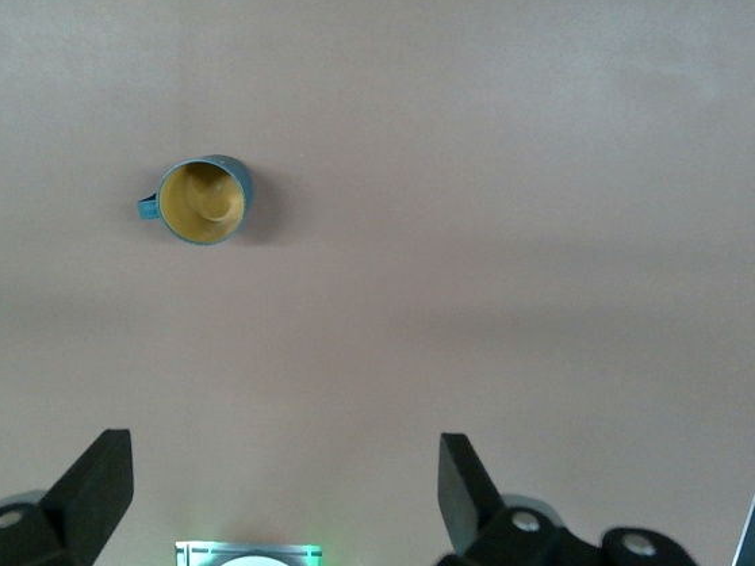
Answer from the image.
1. In a sideways sweep starting at the far left edge of the camera view, does the gripper line up with the cup at (203, 198) before or after its current spot?
before
2. If the gripper needs to retreat from the handle at (149, 211), does it go left or right from the camera's viewpoint?
right
3. Which way should the gripper move sideways to bump into the handle at (149, 211), right or left, from the camera's view?
left
4. Scanning the gripper right-to-left across the camera view, does it line up with the cup at (203, 198) after or before crossing where it is now?
after
